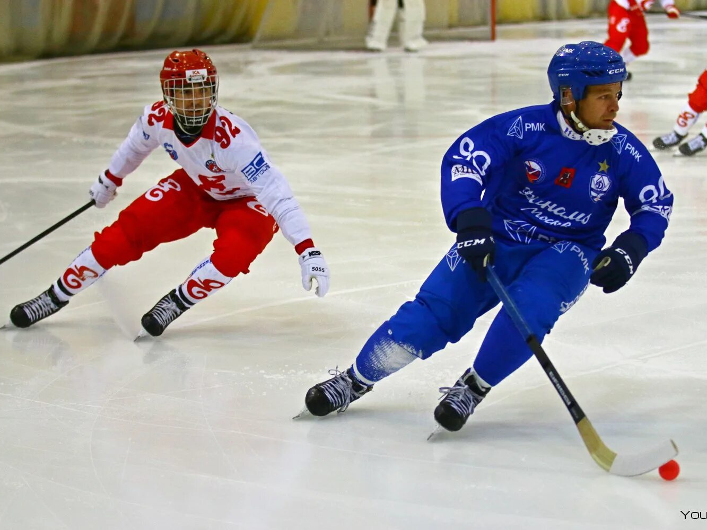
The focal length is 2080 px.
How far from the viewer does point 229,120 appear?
6.77 metres

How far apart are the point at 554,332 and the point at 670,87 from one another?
1303 cm

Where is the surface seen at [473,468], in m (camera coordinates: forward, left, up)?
(4.97, -0.29, -0.49)

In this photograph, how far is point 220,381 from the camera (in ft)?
20.5

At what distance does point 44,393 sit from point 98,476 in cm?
116

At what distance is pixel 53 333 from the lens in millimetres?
7226

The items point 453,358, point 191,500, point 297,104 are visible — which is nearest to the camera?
point 191,500

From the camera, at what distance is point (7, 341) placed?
706 centimetres

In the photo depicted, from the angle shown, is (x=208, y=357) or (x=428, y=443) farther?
(x=208, y=357)

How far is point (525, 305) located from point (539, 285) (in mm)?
84

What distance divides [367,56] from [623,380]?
68.4 ft

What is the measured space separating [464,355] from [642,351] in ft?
1.87

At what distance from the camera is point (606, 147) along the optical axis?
5.38 m

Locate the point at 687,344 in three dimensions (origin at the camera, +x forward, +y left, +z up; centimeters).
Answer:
(672, -108, -26)

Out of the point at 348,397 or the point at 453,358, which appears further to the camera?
the point at 453,358

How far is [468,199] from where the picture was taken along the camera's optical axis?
524 cm

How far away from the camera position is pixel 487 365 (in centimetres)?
526

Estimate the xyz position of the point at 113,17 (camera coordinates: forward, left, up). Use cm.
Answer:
(2805, 324, 333)

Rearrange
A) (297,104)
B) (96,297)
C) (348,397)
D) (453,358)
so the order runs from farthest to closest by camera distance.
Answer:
1. (297,104)
2. (96,297)
3. (453,358)
4. (348,397)

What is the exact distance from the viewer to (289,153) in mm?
13620

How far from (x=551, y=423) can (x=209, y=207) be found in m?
2.08

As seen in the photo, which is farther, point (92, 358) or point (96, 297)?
point (96, 297)

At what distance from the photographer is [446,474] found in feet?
16.2
